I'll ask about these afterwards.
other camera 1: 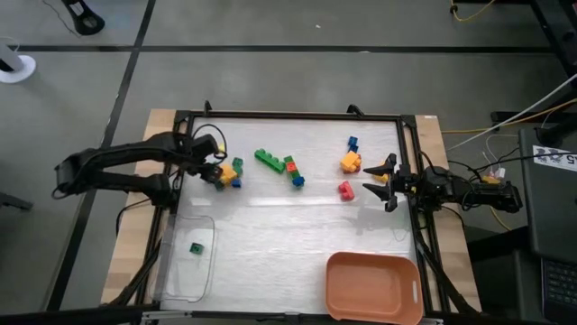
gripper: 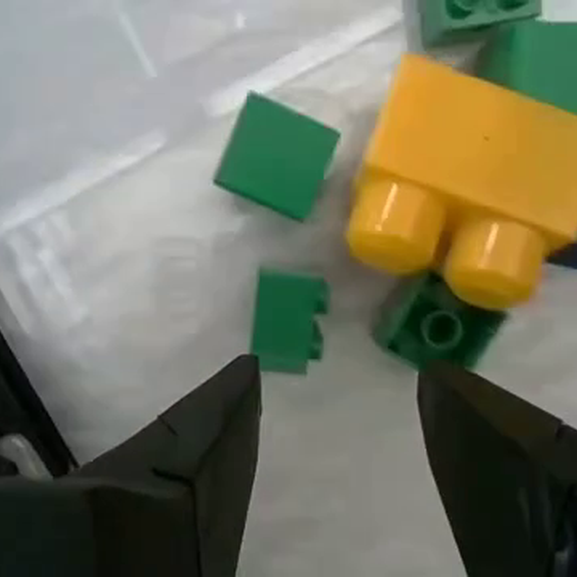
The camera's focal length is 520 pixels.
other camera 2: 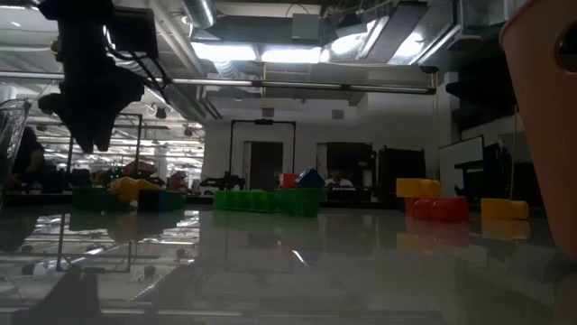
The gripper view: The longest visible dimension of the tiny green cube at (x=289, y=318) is 0.033m.
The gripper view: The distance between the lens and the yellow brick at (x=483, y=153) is 0.147m.
